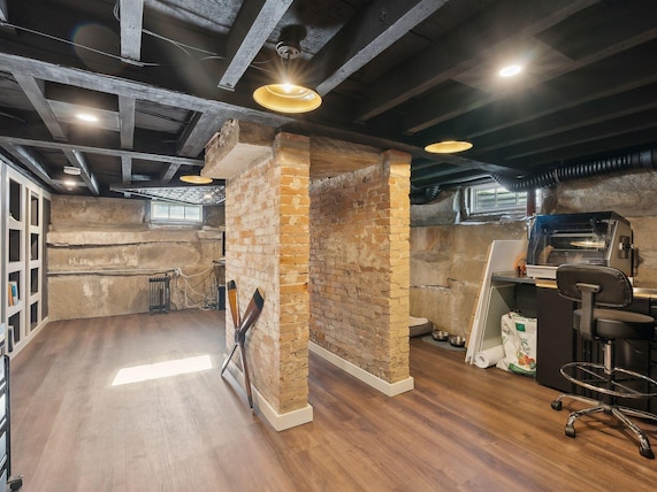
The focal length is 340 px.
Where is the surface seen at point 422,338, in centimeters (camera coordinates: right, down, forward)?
(138, 135, 485)

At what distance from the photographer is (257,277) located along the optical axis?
9.75 feet

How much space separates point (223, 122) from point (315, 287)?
7.33 ft

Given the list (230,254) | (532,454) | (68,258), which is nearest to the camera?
(532,454)

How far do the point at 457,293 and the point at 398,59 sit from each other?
3.57m

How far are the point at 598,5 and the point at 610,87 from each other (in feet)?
2.40

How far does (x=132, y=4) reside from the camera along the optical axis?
1.30m

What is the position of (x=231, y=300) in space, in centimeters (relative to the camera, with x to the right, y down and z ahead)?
(-98, 56, 347)

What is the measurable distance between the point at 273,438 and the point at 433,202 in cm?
438

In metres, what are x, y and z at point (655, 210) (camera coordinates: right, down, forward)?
(3.26, -0.35, 3.25)

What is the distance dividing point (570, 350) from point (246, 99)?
3462mm

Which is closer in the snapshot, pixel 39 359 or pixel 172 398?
pixel 172 398

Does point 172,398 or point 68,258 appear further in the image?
point 68,258

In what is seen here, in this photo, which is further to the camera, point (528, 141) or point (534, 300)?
point (534, 300)

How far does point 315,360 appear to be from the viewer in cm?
399

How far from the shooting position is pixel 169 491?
1934 mm

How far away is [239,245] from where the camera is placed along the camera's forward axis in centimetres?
344

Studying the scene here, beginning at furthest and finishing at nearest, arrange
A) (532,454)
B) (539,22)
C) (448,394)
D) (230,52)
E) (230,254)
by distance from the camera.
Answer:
(230,254), (448,394), (532,454), (230,52), (539,22)

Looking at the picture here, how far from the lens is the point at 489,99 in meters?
2.24

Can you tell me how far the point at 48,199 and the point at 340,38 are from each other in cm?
700

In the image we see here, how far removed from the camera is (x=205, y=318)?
632cm

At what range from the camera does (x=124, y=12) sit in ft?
4.40

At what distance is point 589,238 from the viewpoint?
10.3ft
